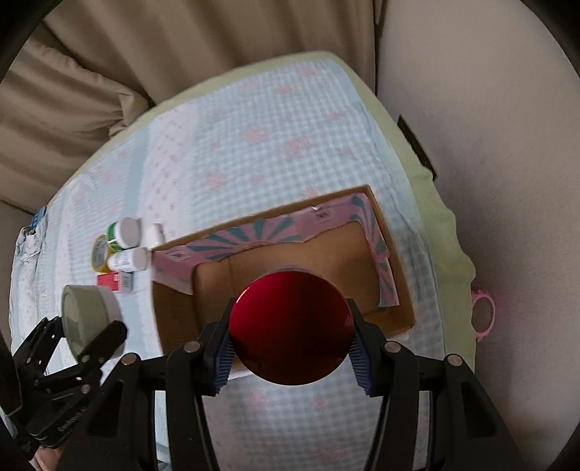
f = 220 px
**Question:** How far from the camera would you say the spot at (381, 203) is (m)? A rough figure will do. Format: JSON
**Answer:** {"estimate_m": 0.31}

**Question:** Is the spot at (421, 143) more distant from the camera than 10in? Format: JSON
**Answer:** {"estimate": true}

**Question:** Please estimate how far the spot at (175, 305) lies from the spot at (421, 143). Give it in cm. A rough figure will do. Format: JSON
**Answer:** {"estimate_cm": 68}

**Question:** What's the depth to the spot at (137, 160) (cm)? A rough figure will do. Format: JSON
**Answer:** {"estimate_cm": 46}

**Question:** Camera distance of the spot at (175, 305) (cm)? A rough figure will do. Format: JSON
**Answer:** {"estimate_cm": 28}

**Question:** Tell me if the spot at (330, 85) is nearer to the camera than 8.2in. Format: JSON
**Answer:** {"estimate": false}

